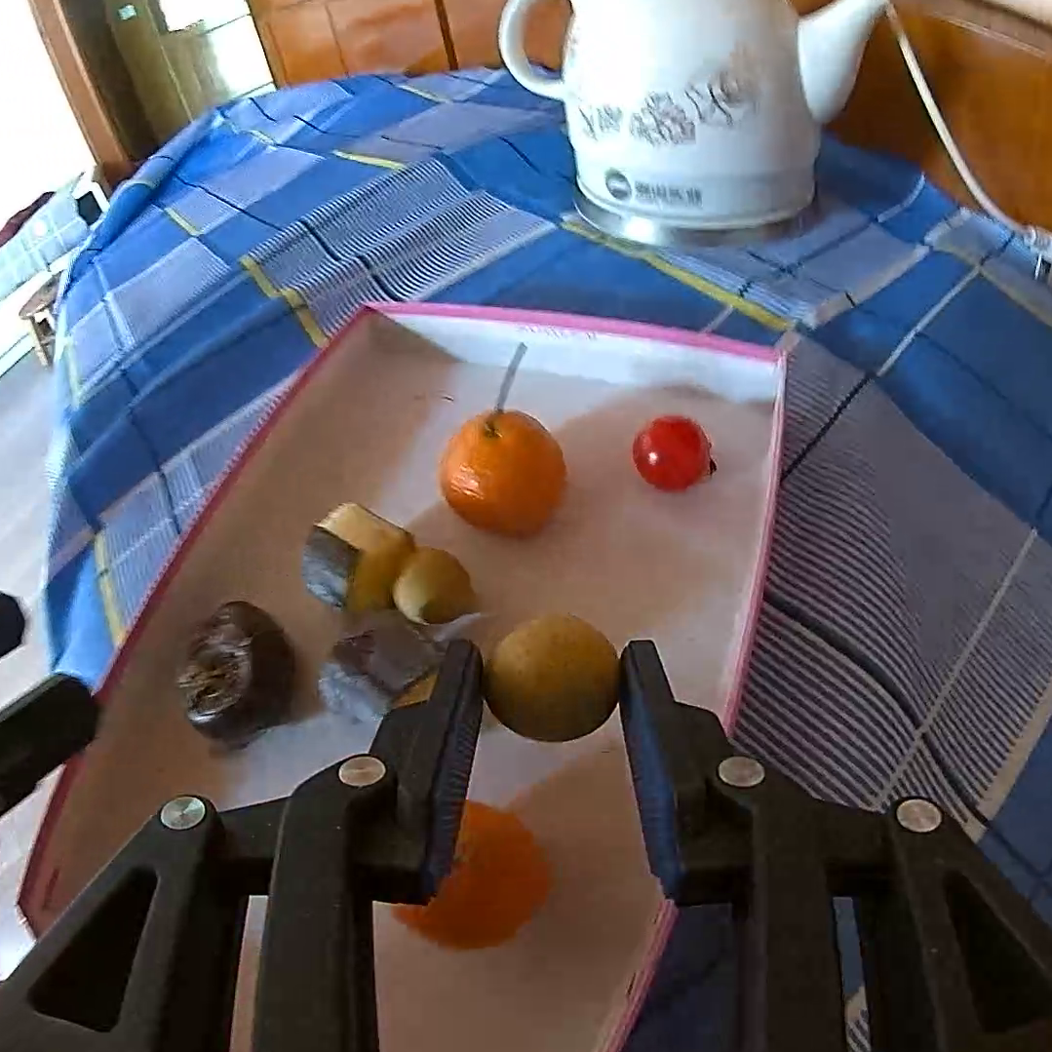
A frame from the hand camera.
Would a stick that only spans the distance from the camera to the white ceramic kettle @ <690, 100> be long enough to touch the orange @ <476, 880> from the camera? Answer in JSON.
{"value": "yes"}
If the image were cropped to keep only x >= width / 2, would the white ceramic kettle @ <690, 100> be cut out? Answer in JSON.
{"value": "no"}
Turn the image upside down: which of the orange @ <476, 880> or the white ceramic kettle @ <690, 100> would now appear higher? Answer in JSON.
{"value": "the orange"}
Someone meant to say 'the right one' of the white ceramic kettle @ <690, 100> and the orange @ <476, 880>, as the camera sees them, but said 'the left one' by mistake. Which did they intend, the orange @ <476, 880> or the white ceramic kettle @ <690, 100>? Answer in JSON.
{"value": "the white ceramic kettle"}
In a coordinate system for this image where y increases upward, would the white ceramic kettle @ <690, 100> get a lower y value than the round yellow-brown fruit @ <554, 681>? Answer in JSON.
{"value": "no"}
